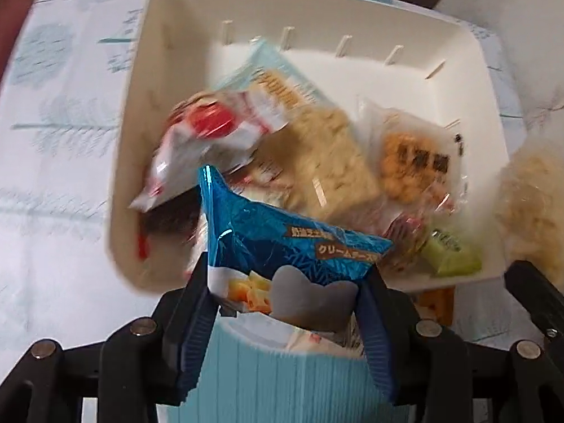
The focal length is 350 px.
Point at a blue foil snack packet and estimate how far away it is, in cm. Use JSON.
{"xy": [297, 269], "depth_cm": 9.8}
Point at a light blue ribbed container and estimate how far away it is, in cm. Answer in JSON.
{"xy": [269, 419], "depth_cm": 24.8}
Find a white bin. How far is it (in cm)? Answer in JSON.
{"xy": [416, 63], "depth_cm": 35.8}
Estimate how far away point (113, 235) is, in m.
0.192
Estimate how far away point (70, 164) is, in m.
0.273
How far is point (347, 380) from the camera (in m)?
0.270
